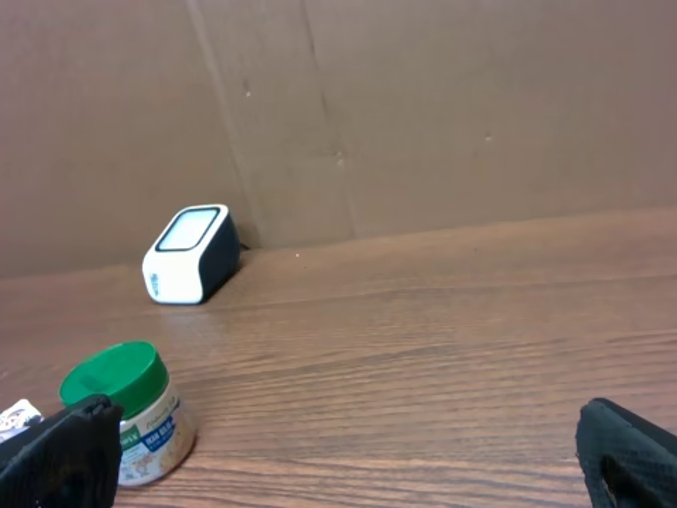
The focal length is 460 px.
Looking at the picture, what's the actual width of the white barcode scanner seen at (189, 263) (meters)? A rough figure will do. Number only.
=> 0.12
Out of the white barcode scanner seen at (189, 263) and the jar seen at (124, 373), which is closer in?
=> jar
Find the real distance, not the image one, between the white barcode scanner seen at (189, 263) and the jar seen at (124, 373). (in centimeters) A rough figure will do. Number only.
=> 25
